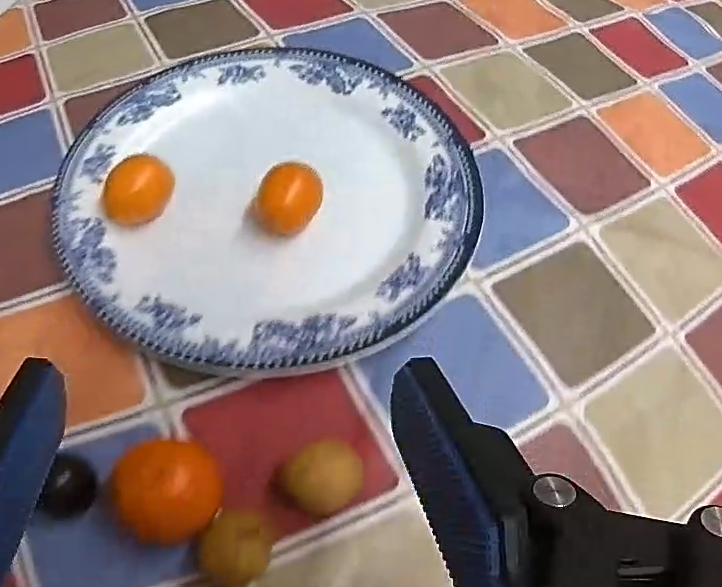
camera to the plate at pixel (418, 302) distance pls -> 26.5 cm
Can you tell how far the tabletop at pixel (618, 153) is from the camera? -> 35.1 cm
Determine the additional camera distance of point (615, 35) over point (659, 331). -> 14.7 cm
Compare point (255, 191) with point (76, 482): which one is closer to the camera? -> Point (76, 482)
